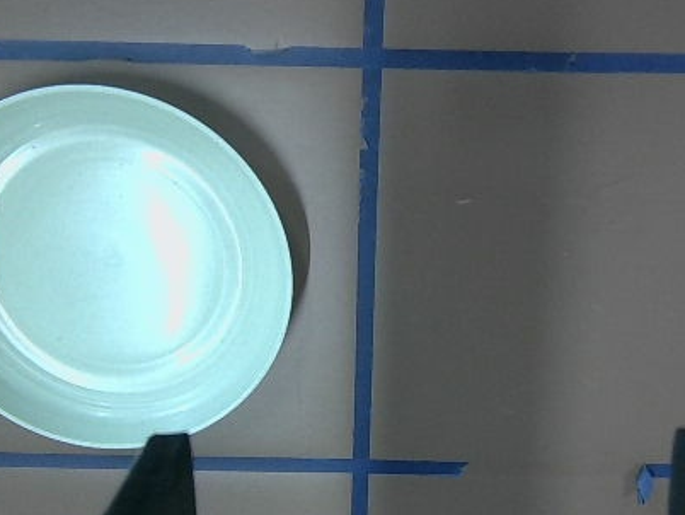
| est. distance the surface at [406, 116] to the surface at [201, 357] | 17 cm. |
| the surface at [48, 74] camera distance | 40 cm. |
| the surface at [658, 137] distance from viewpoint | 40 cm. |
